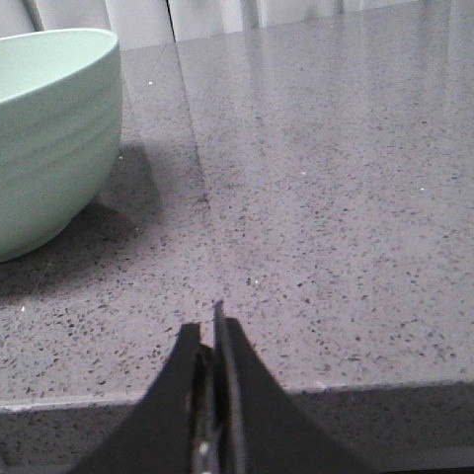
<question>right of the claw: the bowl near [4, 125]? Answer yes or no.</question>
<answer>no</answer>
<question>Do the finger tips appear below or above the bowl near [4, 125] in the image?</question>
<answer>In the image, the finger tips are below the bowl near [4, 125].</answer>
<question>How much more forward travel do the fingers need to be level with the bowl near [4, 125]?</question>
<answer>The approach-axis offset between the TCP and the bowl near [4, 125] is 107 millimetres.</answer>
